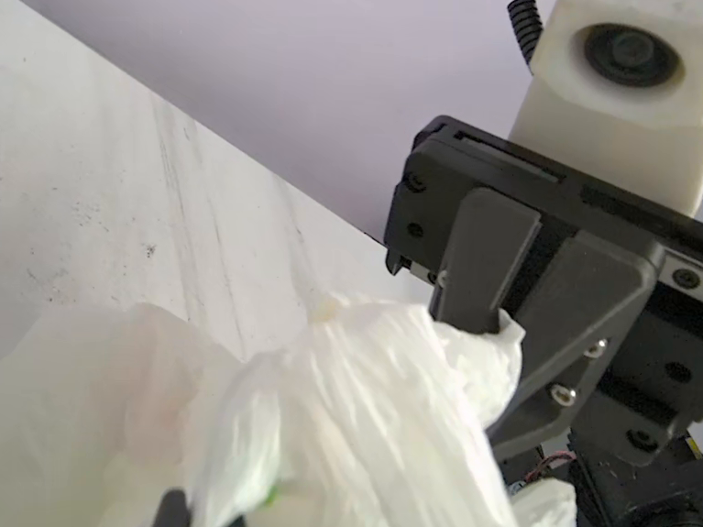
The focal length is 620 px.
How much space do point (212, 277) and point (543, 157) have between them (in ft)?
1.050

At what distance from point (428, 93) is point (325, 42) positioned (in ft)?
0.384

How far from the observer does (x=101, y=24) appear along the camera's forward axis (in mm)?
591

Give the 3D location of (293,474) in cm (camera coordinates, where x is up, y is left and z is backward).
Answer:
(-2.7, 0.9, -9.0)

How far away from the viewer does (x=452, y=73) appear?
0.645m

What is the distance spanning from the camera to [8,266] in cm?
35.2

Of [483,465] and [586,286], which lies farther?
[586,286]

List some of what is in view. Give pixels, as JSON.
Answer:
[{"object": "plastic bag", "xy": [386, 472]}]

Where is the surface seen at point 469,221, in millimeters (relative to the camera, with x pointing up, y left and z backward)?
(12, -31, -189)

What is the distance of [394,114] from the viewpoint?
0.668 meters

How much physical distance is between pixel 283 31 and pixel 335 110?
0.099 metres

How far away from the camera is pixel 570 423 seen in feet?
0.673

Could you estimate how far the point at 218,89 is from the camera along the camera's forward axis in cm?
64.2

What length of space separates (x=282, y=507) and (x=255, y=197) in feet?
1.663

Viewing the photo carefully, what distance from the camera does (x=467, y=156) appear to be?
20.3cm

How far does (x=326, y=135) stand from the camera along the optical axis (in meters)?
0.681

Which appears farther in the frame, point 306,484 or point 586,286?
point 586,286

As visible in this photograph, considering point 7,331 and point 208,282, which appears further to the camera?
point 208,282
